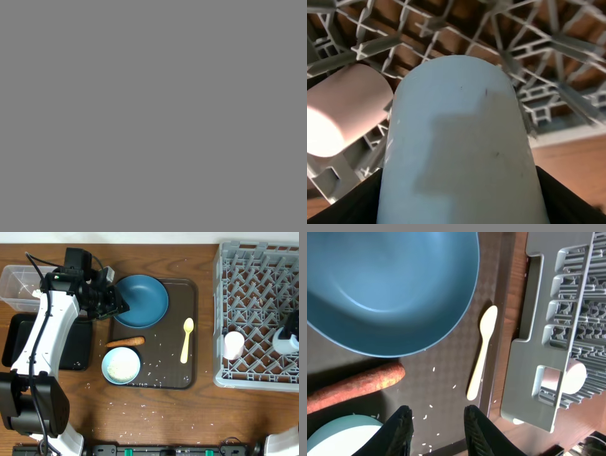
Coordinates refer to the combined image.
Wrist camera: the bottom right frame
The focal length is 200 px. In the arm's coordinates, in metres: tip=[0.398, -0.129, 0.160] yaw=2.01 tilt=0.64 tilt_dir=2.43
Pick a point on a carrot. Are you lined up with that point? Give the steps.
Carrot: pixel (341, 390)
Going straight down, the gripper lands at: (366, 358)
Error right in the picture ≈ -0.021 m
Error up in the picture ≈ -0.038 m
Picture right, in the arm's axes = (cos(yaw), sin(yaw)) = (cos(2.01), sin(2.01)) = (-0.425, 0.905)
Picture up, in the arm's axes = (-sin(yaw), cos(yaw)) = (-0.905, -0.425)
Move = error right · picture right + error up · picture up = -0.021 · (-0.425, 0.905) + (-0.038) · (-0.905, -0.425) = (0.043, -0.003) m
Target = tip + move = (0.398, -0.129) + (0.043, -0.003) = (0.441, -0.132) m
Length of the move = √(0.043² + (-0.003)²) = 0.043 m
Lined up (within 0.02 m)? 0.043 ≥ 0.02, so no
